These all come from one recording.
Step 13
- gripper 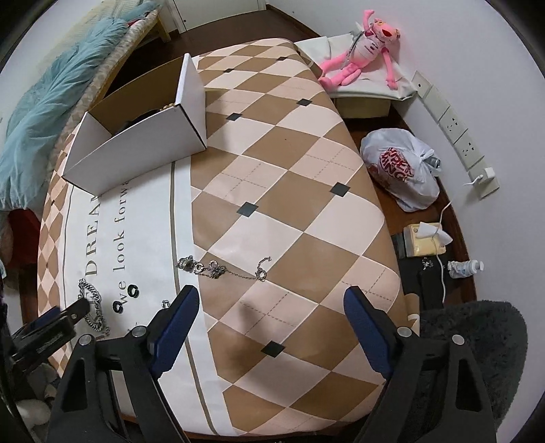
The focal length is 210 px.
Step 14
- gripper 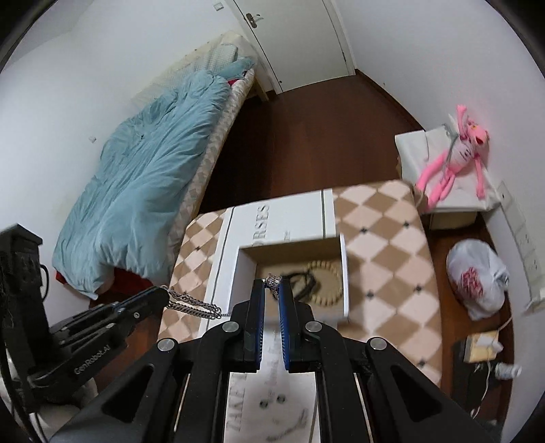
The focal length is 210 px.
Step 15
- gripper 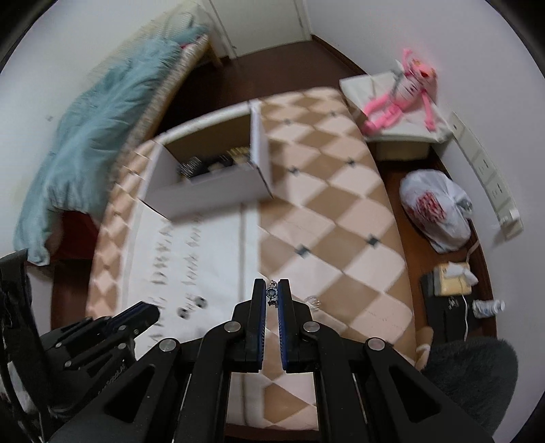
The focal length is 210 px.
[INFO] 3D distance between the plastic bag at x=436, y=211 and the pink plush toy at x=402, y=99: 44.3 centimeters
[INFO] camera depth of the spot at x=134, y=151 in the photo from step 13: 16.7 centimeters
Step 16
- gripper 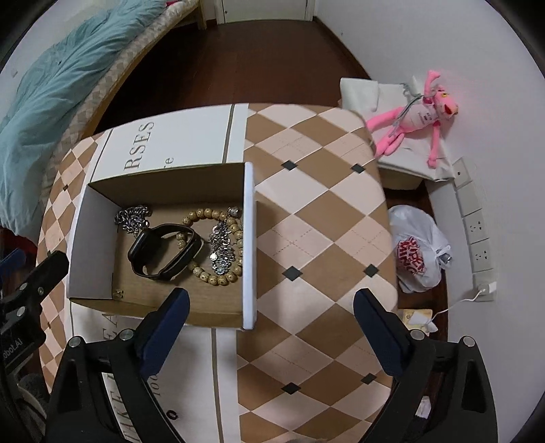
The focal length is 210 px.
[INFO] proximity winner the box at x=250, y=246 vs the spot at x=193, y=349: the box at x=250, y=246
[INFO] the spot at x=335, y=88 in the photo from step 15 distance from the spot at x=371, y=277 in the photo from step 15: 129.5 centimeters
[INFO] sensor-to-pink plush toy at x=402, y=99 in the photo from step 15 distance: 54.4 centimeters
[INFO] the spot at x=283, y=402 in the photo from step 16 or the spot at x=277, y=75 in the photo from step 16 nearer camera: the spot at x=283, y=402 in the photo from step 16
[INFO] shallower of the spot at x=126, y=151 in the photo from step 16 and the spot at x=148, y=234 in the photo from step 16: the spot at x=148, y=234 in the photo from step 16
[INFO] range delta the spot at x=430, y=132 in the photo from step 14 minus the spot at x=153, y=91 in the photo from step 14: -105.3 centimeters
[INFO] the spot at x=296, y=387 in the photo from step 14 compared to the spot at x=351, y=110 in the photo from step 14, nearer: the spot at x=296, y=387 in the photo from step 14
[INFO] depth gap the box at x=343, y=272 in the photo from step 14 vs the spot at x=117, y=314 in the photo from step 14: 14.5 centimeters
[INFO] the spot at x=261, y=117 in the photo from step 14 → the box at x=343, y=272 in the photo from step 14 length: 187.9 centimeters
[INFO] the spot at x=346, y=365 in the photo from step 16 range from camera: 17.1 centimeters
